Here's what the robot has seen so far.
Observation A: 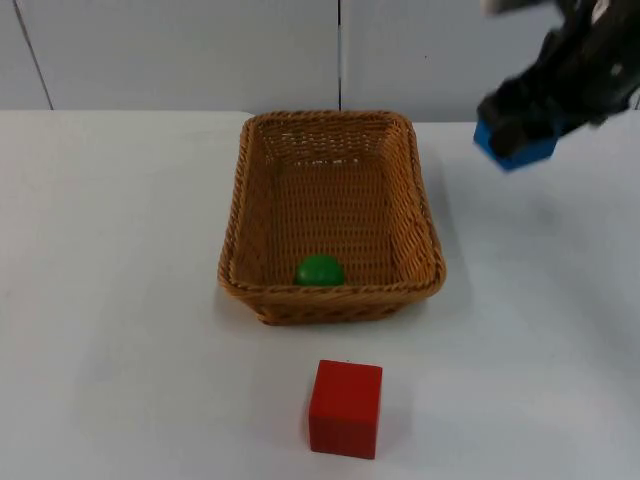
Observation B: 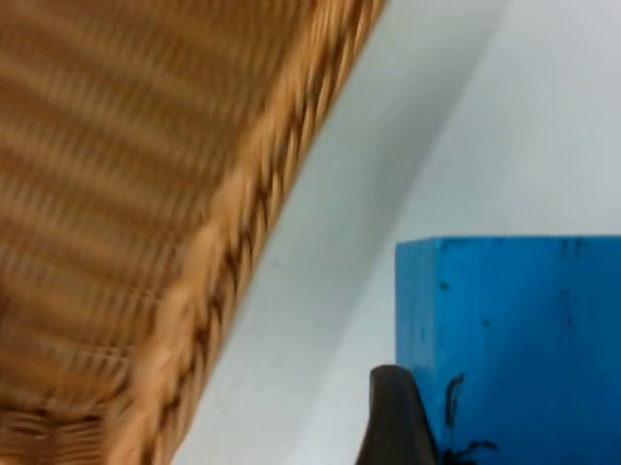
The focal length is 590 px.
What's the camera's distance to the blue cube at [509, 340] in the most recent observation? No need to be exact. about 9 cm
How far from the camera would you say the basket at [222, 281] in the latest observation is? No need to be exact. about 22 cm
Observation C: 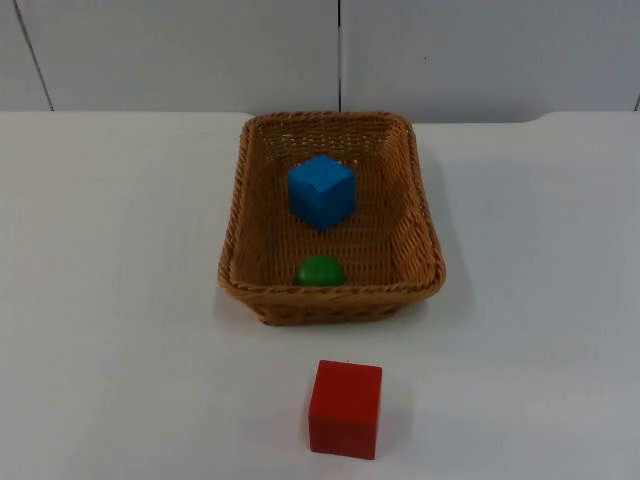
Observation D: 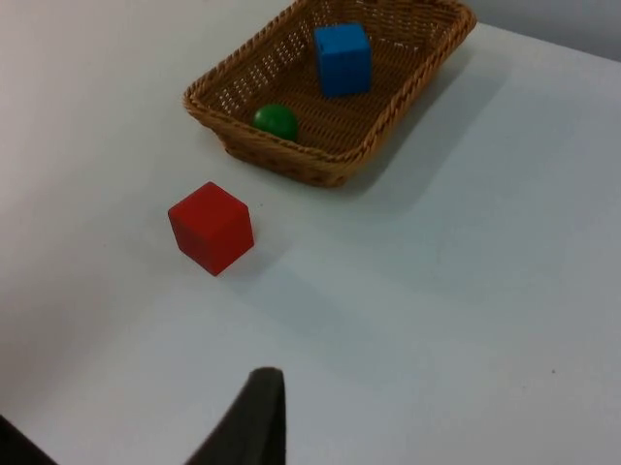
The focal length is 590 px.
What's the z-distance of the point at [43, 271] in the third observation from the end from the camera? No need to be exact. about 26 cm
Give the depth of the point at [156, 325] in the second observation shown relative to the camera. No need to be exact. about 26 cm
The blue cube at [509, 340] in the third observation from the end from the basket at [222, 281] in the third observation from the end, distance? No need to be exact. about 14 cm
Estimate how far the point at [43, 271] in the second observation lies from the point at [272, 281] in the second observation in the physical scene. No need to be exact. about 10 cm
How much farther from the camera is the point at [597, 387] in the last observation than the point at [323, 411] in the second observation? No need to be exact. 15 cm
